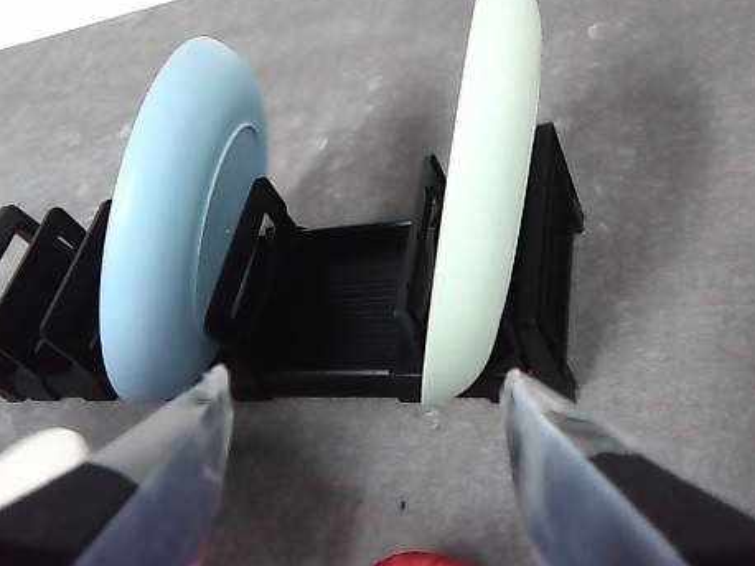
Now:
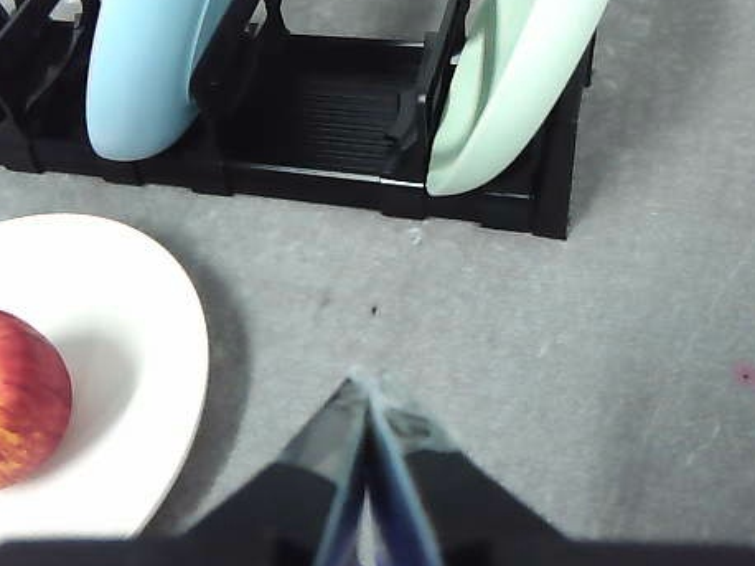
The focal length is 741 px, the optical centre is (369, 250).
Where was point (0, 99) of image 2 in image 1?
[63, 353]
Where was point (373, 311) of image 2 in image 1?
[402, 506]
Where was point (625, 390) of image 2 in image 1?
out of view
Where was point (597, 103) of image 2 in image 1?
[591, 249]
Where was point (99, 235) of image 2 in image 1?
hidden
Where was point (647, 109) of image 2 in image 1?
[640, 248]
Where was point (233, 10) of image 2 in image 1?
[237, 238]
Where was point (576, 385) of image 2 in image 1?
out of view
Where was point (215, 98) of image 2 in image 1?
[231, 327]
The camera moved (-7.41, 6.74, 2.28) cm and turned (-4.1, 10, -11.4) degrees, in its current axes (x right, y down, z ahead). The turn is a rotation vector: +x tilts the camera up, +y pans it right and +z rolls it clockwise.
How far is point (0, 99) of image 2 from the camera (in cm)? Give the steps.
Same point in image 1: (63, 353)
Lens distortion: small
With the camera's turn undone = (63, 353) rotated by (4.1, -10, 11.4) degrees = (-110, 225)
Parallax in y = 225 − 99 = 126 px
Pixels from centre = 225 − 250 = -25 px
Depth = (focal length × move down − pixels from centre × move ahead) / parallax = (741 × 6.74 − (-25) × 2.28) / 126 = (4994.34 − (-57)) / 126 = 5051.34 / 126 = 40.1 cm
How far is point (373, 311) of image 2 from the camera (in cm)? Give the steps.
Same point in image 1: (402, 506)
Lens distortion: small
With the camera's turn undone = (402, 506) rotated by (4.1, -10, 11.4) degrees = (228, 440)
Parallax in x = 228 − 373 = -145 px
Pixels from centre = 228 − 369 = -141 px
Depth = (focal length × move right − pixels from centre × move ahead) / parallax = (741 × (-7.41) − (-141) × 2.28) / (-145) = (-5490.81 − (-321.48)) / (-145) = -5169.33 / (-145) = 35.7 cm
